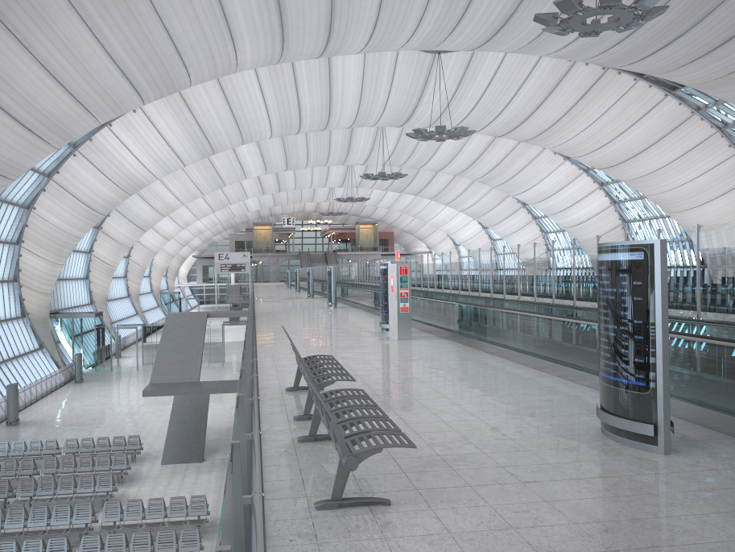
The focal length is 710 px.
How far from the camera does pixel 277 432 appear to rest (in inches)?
292

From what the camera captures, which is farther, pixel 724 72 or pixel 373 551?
pixel 724 72

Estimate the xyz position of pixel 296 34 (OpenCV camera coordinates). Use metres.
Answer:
(-2.84, -9.69, 28.55)

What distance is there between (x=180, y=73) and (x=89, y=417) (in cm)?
1657

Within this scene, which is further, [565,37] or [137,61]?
[565,37]

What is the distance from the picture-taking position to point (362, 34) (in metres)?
29.9

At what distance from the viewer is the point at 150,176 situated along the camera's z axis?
45981 millimetres

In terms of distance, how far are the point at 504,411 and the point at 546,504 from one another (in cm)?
328

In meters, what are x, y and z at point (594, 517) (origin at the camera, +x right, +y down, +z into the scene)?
(1.50, 1.59, 4.74)

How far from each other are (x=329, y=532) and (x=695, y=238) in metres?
7.63

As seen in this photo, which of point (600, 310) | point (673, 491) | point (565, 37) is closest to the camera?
point (673, 491)

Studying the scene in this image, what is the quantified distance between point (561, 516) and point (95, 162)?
41577 mm

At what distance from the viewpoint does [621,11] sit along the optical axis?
840 inches

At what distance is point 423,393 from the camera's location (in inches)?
376

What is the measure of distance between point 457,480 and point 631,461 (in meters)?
1.60

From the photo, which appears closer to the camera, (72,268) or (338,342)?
(338,342)

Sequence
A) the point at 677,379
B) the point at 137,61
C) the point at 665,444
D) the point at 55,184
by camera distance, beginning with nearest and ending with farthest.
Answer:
the point at 665,444 < the point at 677,379 < the point at 137,61 < the point at 55,184

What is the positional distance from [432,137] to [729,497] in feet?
123

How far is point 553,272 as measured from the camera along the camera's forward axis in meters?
14.8

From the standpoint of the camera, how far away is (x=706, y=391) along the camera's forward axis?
745 cm

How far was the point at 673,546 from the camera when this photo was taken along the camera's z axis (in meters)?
4.23

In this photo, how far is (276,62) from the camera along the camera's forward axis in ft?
105

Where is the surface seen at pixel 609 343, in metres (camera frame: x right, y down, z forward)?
(2.30, 0.64, 6.82)
